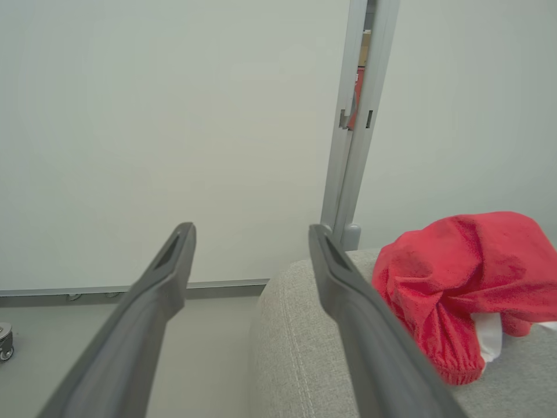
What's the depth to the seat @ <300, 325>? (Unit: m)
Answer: 0.321 m
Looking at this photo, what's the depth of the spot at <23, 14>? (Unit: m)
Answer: 0.396 m
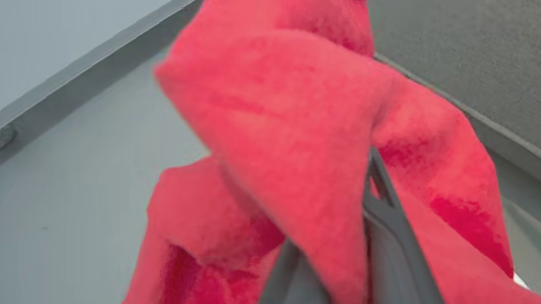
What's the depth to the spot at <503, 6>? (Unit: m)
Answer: 0.229 m
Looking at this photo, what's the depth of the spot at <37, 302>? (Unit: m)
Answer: 0.432 m
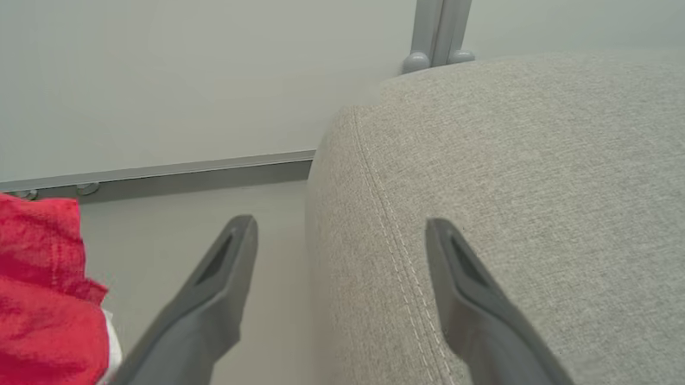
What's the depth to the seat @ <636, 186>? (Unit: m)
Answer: 0.229 m
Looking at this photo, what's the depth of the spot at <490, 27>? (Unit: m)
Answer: 0.635 m
